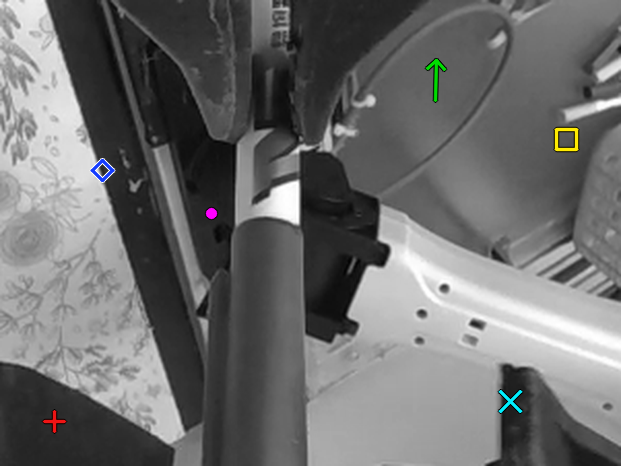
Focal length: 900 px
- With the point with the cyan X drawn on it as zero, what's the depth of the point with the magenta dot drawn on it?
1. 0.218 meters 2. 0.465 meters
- 2
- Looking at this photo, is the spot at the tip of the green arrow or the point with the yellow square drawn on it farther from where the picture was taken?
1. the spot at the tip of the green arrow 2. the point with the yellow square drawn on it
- 2
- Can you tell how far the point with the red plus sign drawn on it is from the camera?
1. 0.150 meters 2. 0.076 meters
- 1
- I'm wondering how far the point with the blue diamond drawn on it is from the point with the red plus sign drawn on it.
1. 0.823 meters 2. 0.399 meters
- 2
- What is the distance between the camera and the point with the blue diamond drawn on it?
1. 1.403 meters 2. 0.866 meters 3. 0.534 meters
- 3
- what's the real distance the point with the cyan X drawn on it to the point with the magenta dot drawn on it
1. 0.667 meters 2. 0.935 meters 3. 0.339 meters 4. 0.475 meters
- 4
